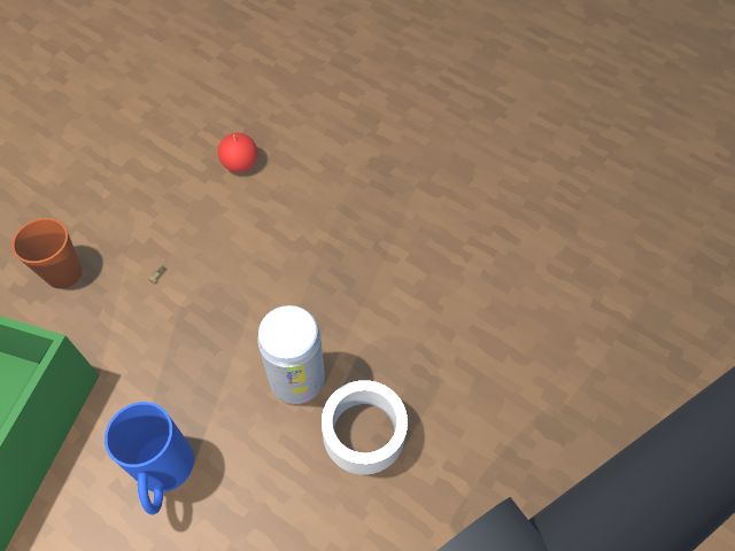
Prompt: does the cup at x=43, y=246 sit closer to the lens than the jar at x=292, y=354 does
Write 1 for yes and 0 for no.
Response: 0

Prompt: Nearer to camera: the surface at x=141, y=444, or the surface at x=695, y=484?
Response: The surface at x=695, y=484.

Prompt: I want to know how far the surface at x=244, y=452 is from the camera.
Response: 32.4 inches.

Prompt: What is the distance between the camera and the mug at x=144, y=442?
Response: 32.2 inches.

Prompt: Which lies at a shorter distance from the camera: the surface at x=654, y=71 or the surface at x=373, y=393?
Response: The surface at x=373, y=393.

